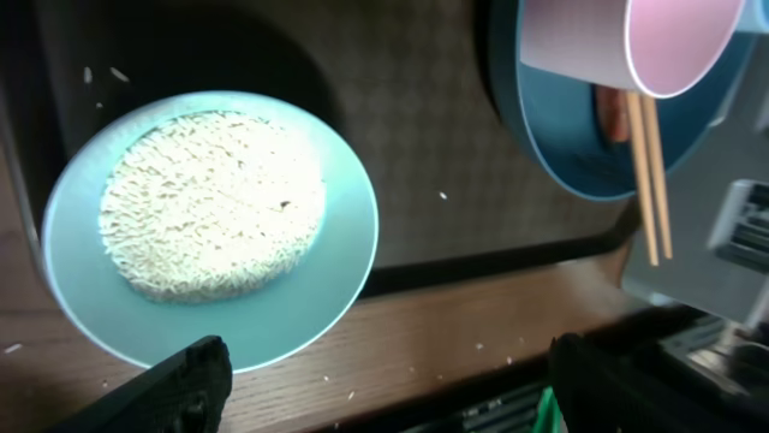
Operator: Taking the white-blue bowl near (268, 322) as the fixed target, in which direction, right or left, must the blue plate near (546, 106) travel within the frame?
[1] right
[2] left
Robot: [2]
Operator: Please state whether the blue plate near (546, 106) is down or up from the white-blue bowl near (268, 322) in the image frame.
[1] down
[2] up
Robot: [2]
